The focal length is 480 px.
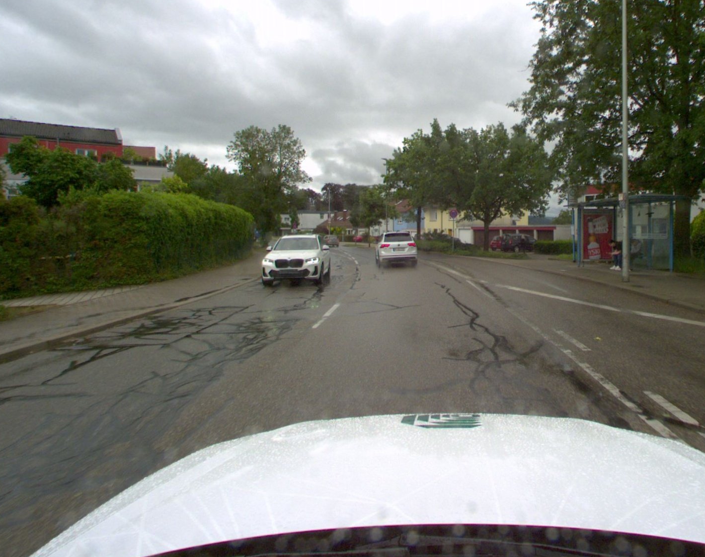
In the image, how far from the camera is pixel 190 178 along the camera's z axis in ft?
186

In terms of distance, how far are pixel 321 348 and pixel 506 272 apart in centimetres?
1144

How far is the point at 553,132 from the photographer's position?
53.5 feet

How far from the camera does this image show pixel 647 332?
642 cm

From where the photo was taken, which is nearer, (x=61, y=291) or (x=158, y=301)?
(x=158, y=301)

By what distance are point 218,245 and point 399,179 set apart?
67.4 feet

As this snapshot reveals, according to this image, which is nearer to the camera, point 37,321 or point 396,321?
point 396,321

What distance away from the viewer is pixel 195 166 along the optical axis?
60736mm

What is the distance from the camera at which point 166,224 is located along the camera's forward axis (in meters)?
17.4

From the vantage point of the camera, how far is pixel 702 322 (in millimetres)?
6787

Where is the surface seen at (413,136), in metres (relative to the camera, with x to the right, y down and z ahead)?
(5.95, -13.32, 44.46)

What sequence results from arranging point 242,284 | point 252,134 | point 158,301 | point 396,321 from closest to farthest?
point 396,321 < point 158,301 < point 242,284 < point 252,134

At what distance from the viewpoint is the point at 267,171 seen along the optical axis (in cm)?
4729

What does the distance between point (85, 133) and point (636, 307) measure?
163ft

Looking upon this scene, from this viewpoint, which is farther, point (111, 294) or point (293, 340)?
point (111, 294)

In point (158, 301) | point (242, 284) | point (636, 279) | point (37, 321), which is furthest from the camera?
point (242, 284)

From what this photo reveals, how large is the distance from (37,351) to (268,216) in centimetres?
4362

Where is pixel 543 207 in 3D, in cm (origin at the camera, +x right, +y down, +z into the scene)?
(1467, -526, 3454)

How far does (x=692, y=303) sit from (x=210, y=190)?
53192 mm

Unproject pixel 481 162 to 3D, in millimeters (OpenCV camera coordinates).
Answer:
(8644, -7580, 30340)

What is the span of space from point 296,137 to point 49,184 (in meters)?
24.6

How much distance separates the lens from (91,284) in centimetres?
1569

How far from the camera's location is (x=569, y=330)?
686 cm
